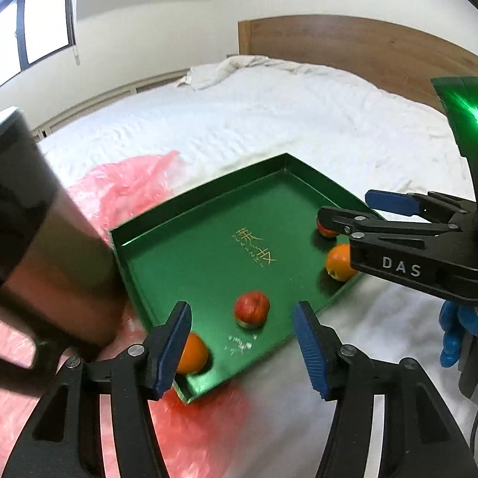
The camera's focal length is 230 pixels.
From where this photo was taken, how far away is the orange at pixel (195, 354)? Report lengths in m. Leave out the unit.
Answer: 0.163
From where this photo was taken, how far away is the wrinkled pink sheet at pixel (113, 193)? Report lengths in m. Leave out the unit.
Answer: 0.271
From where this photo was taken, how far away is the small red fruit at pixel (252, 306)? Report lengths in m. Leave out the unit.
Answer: 0.188
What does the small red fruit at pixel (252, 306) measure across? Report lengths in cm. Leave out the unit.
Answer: 3.1
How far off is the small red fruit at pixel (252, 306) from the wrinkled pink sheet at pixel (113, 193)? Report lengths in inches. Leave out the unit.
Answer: 9.4
